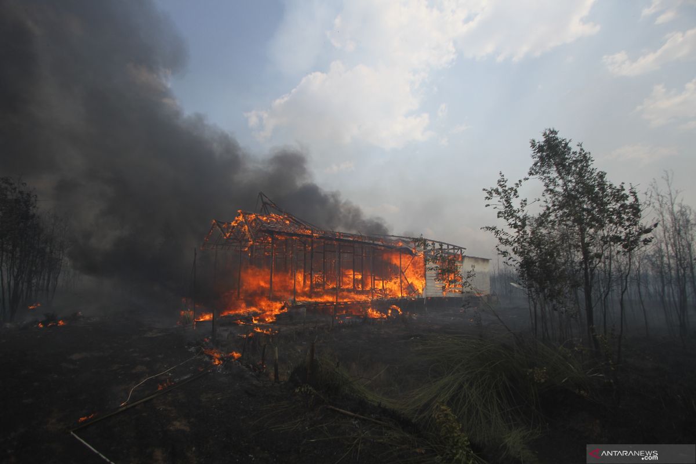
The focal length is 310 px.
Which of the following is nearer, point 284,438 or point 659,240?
point 284,438

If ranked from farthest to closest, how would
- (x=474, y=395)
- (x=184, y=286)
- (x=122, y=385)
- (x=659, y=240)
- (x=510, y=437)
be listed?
(x=184, y=286) > (x=659, y=240) > (x=122, y=385) > (x=474, y=395) > (x=510, y=437)

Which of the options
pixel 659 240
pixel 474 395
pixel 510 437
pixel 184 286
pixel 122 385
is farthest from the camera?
pixel 184 286

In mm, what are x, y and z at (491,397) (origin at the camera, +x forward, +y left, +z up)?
(5941, -2786, -3202)

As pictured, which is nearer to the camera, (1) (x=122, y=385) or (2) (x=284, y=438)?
(2) (x=284, y=438)

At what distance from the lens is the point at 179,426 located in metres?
6.11

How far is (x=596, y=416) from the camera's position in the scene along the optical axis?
5.80m

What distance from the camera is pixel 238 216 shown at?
18.6 metres

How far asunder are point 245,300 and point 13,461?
16.1 m

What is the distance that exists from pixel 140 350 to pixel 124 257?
20.9 m

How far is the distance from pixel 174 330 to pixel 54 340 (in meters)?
4.41

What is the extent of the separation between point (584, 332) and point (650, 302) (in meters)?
28.5

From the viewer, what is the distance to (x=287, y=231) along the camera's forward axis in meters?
19.5

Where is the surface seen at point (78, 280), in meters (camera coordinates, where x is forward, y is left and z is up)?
(45.12, 39.71, -7.14)

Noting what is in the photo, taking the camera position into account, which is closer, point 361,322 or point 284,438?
point 284,438

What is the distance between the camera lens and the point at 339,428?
5.61 metres

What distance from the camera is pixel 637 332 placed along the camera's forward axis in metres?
18.6

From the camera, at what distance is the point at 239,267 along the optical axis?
20266 millimetres

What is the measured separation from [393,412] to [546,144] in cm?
869

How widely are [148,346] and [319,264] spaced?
1938 centimetres

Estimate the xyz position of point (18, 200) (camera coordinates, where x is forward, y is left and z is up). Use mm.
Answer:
(17156, 18476, 1771)

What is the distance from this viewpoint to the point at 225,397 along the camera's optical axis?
749 centimetres

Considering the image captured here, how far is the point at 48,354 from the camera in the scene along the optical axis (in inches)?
416
